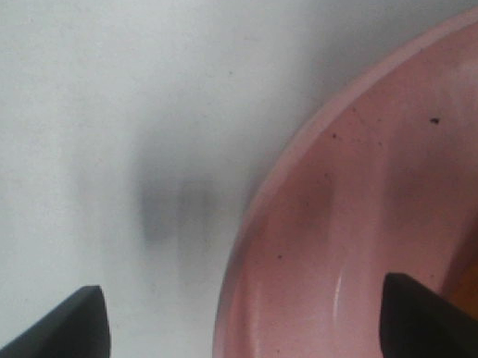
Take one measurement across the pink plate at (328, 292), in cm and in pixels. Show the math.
Real size ≈ 7.2 cm
Edge pixels: (279, 162), (472, 261)
Size in pixels = √((472 - 279)² + (261 - 162)²) = 217 px
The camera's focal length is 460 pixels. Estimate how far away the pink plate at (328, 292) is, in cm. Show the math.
Depth = focal length · real size / size in pixels = 460 · 7.2 / 217 = 15.3 cm
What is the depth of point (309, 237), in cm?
15.4
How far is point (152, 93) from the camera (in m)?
0.133
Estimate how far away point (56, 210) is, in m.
0.140
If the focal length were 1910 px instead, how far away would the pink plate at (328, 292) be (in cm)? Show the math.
Depth = focal length · real size / size in pixels = 1910 · 7.2 / 217 = 63.4 cm
